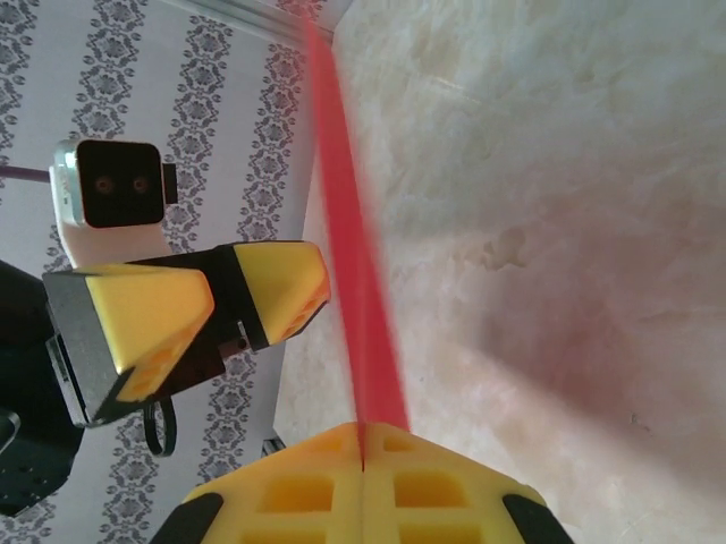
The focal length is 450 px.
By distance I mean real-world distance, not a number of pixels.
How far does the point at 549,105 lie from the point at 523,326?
136 millimetres

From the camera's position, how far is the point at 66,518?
65.9cm

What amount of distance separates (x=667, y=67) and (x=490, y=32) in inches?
6.61

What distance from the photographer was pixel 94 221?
0.20 meters

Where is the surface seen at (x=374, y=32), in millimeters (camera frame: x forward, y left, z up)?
(585, -15, 323)

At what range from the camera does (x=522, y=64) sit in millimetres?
302

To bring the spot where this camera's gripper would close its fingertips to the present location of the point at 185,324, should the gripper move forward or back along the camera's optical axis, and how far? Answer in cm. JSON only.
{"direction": "forward", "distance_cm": 4.1}

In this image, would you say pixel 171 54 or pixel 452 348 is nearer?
pixel 452 348

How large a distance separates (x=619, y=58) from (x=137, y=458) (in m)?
0.78

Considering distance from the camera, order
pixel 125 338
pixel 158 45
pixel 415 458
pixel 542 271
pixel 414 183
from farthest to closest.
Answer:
pixel 158 45
pixel 414 183
pixel 542 271
pixel 125 338
pixel 415 458

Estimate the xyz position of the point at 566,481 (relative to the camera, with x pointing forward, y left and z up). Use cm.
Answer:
(21.8, -10.0, -10.1)

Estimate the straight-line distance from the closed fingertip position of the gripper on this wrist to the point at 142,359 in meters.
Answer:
0.07

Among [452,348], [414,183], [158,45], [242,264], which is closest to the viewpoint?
[242,264]

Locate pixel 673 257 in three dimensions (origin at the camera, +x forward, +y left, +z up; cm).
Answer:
(19.0, -13.3, 0.8)

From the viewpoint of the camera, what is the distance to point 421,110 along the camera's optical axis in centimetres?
42.5

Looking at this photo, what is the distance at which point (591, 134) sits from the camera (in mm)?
240

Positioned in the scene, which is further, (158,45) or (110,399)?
(158,45)

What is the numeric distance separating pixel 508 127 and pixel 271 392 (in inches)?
23.82

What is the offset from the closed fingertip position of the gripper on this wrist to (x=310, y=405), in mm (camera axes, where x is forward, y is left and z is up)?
(474, 68, -128)

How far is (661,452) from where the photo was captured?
7.13 inches

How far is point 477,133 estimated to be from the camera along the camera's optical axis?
1.103 ft

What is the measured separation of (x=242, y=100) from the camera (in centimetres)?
76.0

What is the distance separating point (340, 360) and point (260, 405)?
32.0cm

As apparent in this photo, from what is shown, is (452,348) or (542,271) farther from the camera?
(452,348)

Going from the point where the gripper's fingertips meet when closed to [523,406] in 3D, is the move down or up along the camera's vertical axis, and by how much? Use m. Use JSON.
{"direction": "down", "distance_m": 0.038}

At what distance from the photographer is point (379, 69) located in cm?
54.4
